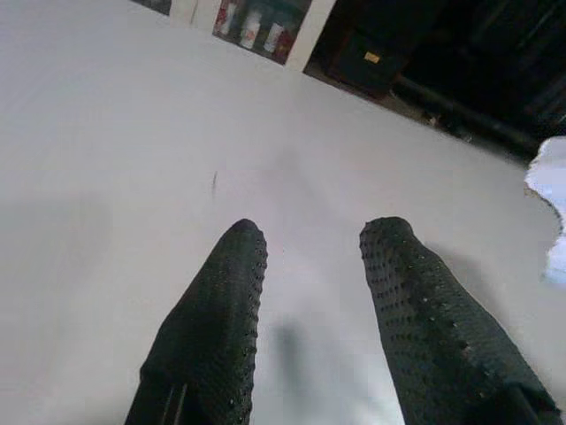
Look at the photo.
Q1. hey which is further back, the spot at [110, 262] or the spot at [167, 211]
A1. The spot at [167, 211].

Q2. Between the spot at [92, 333] and the spot at [322, 201], how far is it?
A2. 0.197 m.

Q3. What's the camera depth reading for the spot at [301, 43]?
A3. 0.996 m.

Q4. nearer the camera? the spot at [230, 343] or the spot at [322, 201]
A4. The spot at [230, 343].

Q5. What's the z-distance of the spot at [92, 333] from the camera?
A5. 0.147 m.

